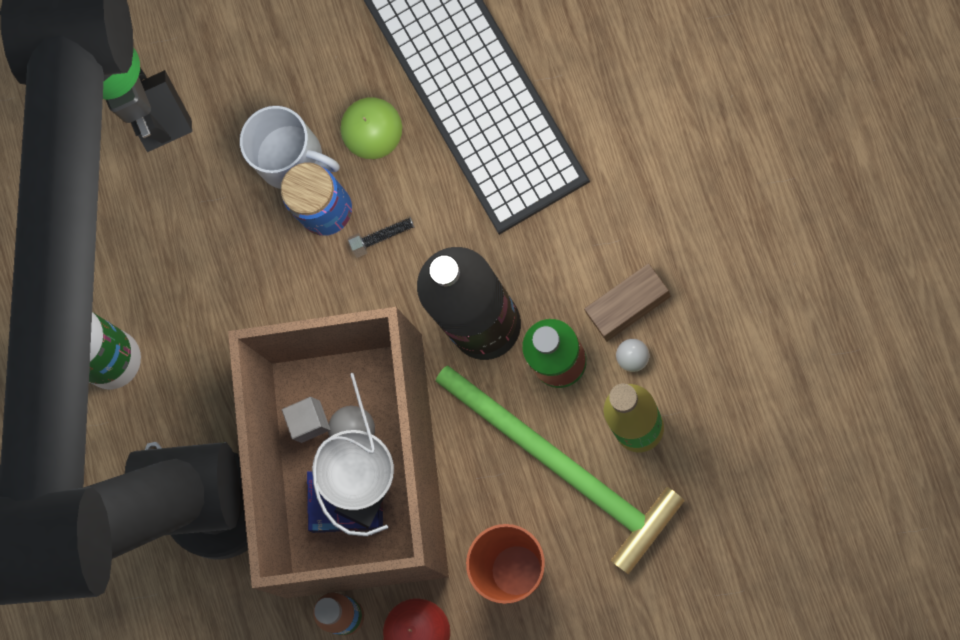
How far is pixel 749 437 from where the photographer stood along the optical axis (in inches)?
101.90

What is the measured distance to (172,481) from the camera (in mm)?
2353

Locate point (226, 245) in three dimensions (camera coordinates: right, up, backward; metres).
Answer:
(-0.318, 0.094, -2.732)

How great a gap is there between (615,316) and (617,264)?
81 millimetres

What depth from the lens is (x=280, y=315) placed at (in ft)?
8.87

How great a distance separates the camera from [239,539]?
8.597ft

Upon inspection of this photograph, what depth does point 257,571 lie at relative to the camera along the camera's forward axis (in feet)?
8.11

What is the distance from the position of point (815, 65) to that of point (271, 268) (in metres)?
0.72

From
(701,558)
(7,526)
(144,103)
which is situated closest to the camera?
(7,526)

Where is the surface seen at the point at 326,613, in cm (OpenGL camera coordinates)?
(-17.8, -34.0, -251.9)

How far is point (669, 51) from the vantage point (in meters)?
2.70

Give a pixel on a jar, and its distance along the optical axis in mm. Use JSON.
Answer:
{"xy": [316, 199], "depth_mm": 2607}

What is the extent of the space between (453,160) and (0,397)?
0.64m

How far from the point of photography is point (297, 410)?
2590mm

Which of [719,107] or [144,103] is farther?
[719,107]

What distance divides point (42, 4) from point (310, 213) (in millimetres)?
507

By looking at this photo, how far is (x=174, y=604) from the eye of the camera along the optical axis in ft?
8.70

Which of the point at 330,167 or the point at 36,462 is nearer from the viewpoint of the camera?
the point at 36,462
